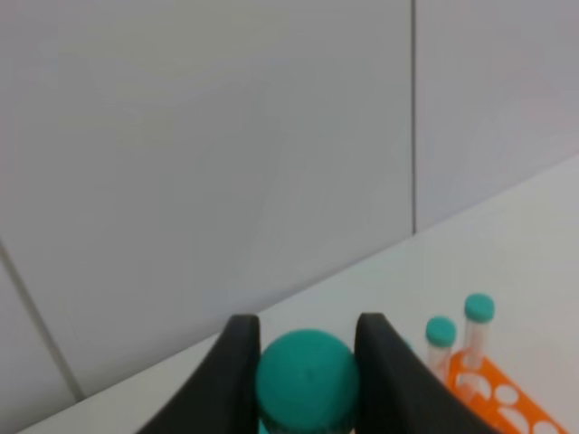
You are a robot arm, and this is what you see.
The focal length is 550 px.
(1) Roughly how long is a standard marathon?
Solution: About 42 kilometres
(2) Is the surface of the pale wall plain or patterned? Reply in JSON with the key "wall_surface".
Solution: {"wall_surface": "plain, with thin vertical seams"}
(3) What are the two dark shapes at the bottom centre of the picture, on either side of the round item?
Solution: The gripper's fingers
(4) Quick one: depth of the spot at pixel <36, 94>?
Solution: about 0.372 metres
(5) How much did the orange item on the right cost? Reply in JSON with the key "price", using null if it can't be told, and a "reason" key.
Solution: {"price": null, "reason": "The photo doesn't show what it cost."}
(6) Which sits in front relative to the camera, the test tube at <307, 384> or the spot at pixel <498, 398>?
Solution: the test tube at <307, 384>
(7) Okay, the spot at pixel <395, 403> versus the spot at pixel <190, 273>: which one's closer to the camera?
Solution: the spot at pixel <395, 403>
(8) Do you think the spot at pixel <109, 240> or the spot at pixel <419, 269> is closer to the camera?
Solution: the spot at pixel <109, 240>
